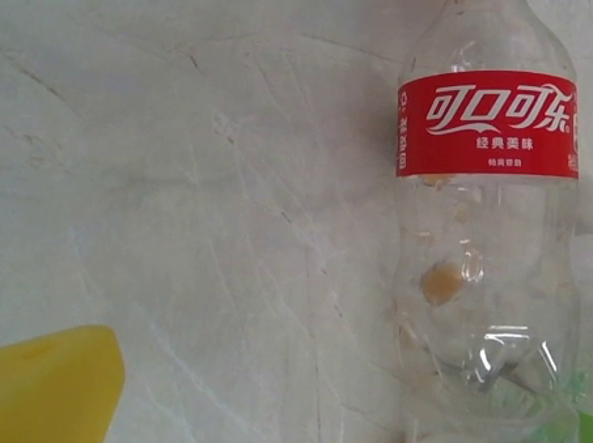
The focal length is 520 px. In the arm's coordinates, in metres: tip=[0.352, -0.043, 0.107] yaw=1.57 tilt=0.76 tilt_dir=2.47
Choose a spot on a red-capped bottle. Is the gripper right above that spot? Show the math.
Red-capped bottle: pixel (486, 144)
Spot straight below the gripper: (240, 293)
Gap right in the image: about 0.056 m
Gap up in the image: about 0.045 m
Image right, in the arm's axes = (cos(yaw), sin(yaw)) = (cos(1.57), sin(1.57)) = (0.001, 1.000)
Image up, in the arm's axes = (-sin(yaw), cos(yaw)) = (-1.000, 0.001)
Move = gap right * image right + gap up * image up = 0.056 * (0.001, 1.000) + 0.045 * (-1.000, 0.001) = (-0.045, 0.056) m
New position = tip + move = (0.352, -0.043) + (-0.045, 0.056) = (0.307, 0.013) m
Distance to move = sqrt((-0.045)^2 + 0.056^2) = 0.072 m
Lined up (within 0.02 m)? 0.072 >= 0.02, so no
